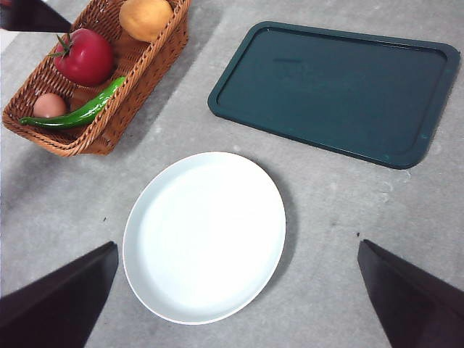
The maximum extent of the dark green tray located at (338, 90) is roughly 10.5 in.
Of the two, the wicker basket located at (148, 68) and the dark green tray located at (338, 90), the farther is the wicker basket.
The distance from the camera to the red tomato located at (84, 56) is 18.6 in.
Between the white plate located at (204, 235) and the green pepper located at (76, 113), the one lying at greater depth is the green pepper.
